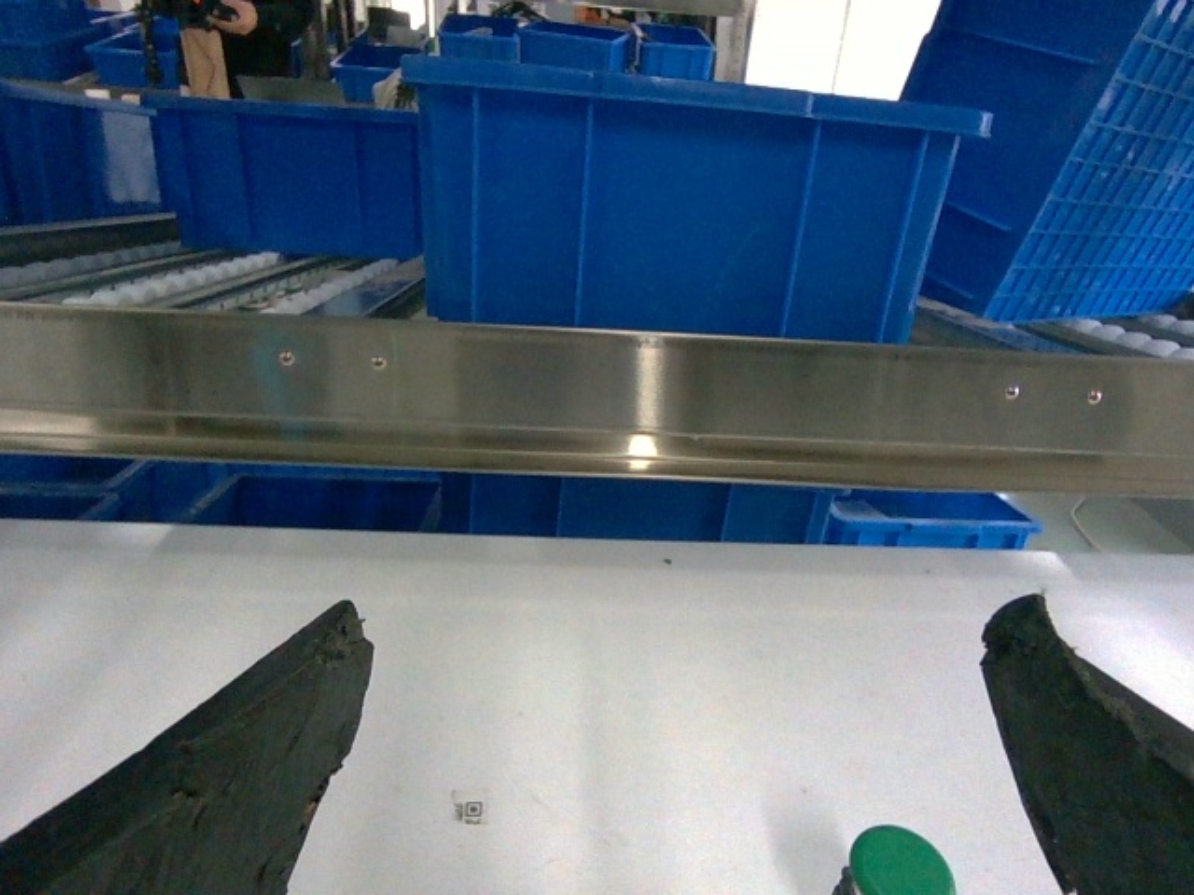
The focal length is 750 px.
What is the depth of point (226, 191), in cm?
90.5
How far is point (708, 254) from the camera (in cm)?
47.2
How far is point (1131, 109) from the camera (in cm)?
62.9
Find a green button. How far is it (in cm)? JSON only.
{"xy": [900, 864], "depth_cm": 27.8}
